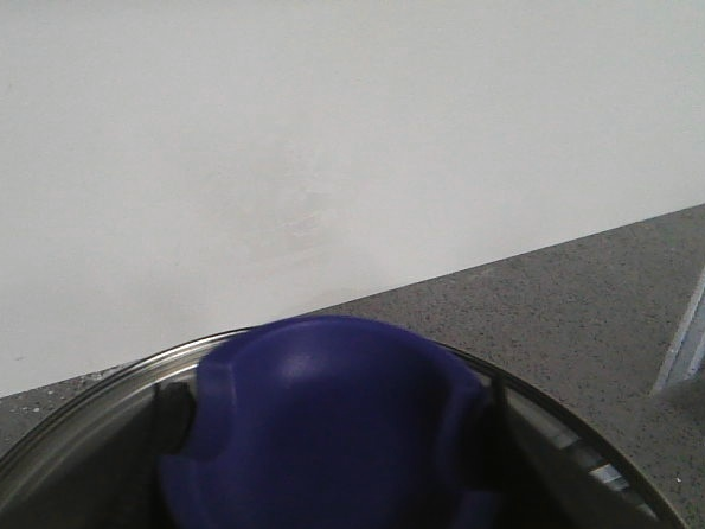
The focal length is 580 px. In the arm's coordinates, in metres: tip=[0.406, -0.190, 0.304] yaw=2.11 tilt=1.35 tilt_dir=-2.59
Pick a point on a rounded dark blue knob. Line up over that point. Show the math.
Rounded dark blue knob: pixel (326, 445)
Spot straight below the gripper: (330, 427)
Offset right in the picture: about -0.001 m
Offset up in the picture: about -0.004 m
Picture right, in the arm's axes = (cos(yaw), sin(yaw)) = (cos(2.11), sin(2.11)) = (-0.513, 0.858)
Picture up, in the arm's axes = (-sin(yaw), cos(yaw)) = (-0.858, -0.513)
Move = offset right * picture right + offset up * picture up = -0.001 * (-0.513, 0.858) + (-0.004) * (-0.858, -0.513) = (0.004, 0.001) m
Target = tip + move = (0.406, -0.190) + (0.004, 0.001) = (0.410, -0.189) m
Distance to move = sqrt(0.004^2 + 0.001^2) = 0.004 m
Lined up already (within 0.02 m)? 0.004 < 0.02, so yes
